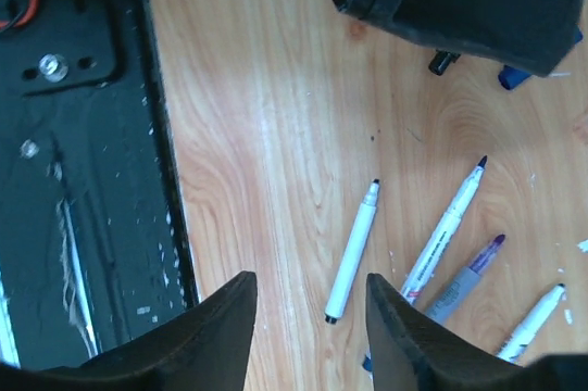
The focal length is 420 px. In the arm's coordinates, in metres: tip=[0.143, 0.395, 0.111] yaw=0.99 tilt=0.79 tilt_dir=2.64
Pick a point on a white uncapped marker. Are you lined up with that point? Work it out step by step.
White uncapped marker: at (353, 251)
Spot straight below the gripper: (330, 249)
Offset right in the image: about 0.014 m
Offset up in the image: about -0.001 m
Image right, in the arm's axes = (cos(yaw), sin(yaw)) = (cos(0.99), sin(0.99)) = (0.549, 0.836)
Image up, in the arm's axes = (-sin(yaw), cos(yaw)) = (-0.836, 0.549)
Move = offset right * image right + offset up * image up = 0.014 * (0.549, 0.836) + (-0.001) * (-0.836, 0.549) = (0.009, 0.011) m
Target = tip + move = (0.143, 0.395) + (0.009, 0.011) = (0.152, 0.406) m
Distance to move = sqrt(0.009^2 + 0.011^2) = 0.014 m
Lined up (within 0.02 m)? 0.014 < 0.02, so yes
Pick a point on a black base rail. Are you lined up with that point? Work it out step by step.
Black base rail: at (71, 166)
Spot straight below the gripper: (330, 249)
Offset right in the image: about -0.157 m
Offset up in the image: about 0.048 m
Image right, in the arm's axes = (cos(yaw), sin(yaw)) = (cos(0.99), sin(0.99)) = (0.549, 0.836)
Image up, in the arm's axes = (-sin(yaw), cos(yaw)) = (-0.836, 0.549)
Move = offset right * image right + offset up * image up = -0.157 * (0.549, 0.836) + 0.048 * (-0.836, 0.549) = (-0.126, -0.105) m
Target = tip + move = (0.143, 0.395) + (-0.126, -0.105) = (0.017, 0.290) m
Distance to move = sqrt((-0.126)^2 + (-0.105)^2) = 0.164 m
Lined up (within 0.02 m)? 0.164 >= 0.02, so no
